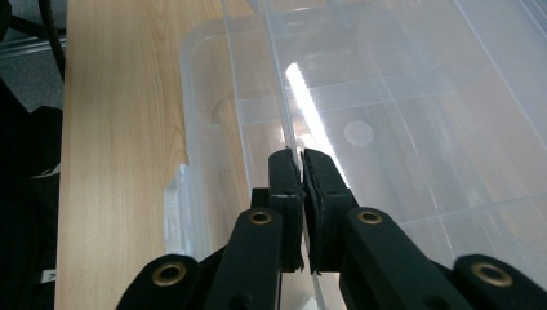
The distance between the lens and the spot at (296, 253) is 8.1 cm.
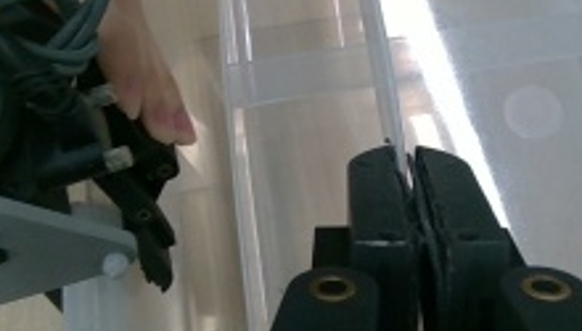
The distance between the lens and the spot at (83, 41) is 14.3 cm.
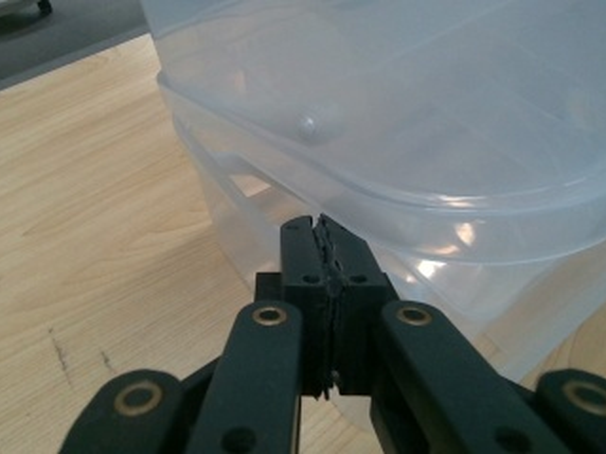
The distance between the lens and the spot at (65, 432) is 20.2 cm.
